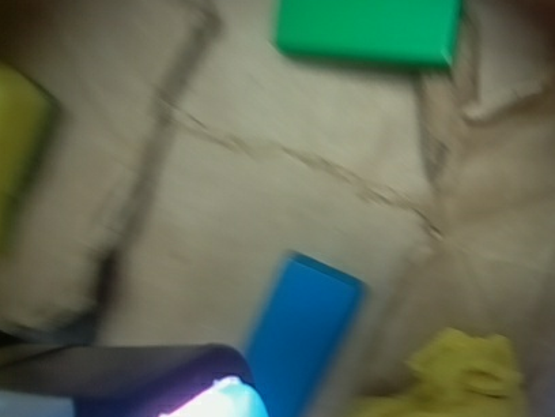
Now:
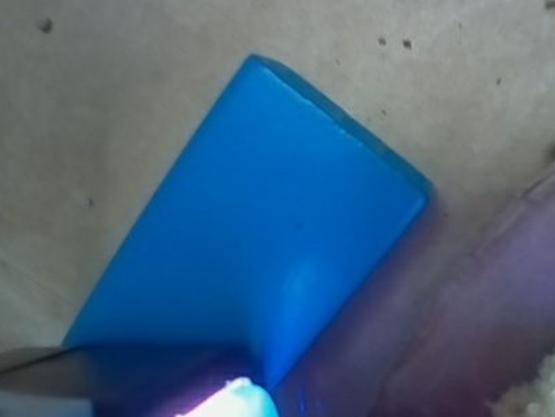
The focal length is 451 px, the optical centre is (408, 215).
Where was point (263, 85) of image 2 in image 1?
[298, 268]
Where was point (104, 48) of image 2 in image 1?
[213, 262]
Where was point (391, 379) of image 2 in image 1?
[370, 365]
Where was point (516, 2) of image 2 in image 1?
[378, 207]
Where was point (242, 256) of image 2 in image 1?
[303, 331]
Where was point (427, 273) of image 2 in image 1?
[373, 317]
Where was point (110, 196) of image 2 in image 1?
[229, 323]
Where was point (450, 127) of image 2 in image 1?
[367, 258]
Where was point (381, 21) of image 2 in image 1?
[330, 226]
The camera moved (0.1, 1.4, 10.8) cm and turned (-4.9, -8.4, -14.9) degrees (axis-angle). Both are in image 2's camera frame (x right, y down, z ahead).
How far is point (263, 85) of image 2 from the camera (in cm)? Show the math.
In image 1: (298, 268)
Lens distortion: small
With the camera's turn undone = (298, 268) rotated by (4.9, 8.4, 14.9) degrees = (361, 208)
Parallax in y = 208 - 85 = 123 px
Pixels from centre = 208 - 215 = -7 px
Depth = (focal length × move down - pixels from centre × move ahead) / parallax = (451 × 1.4 - (-7) × 10.8) / 123 = (631.4 - (-75.6)) / 123 = 707 / 123 = 5.7 cm
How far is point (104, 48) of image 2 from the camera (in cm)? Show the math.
In image 1: (213, 262)
Lens distortion: too large to triangulate
Estimated depth ≈ 7.0 cm
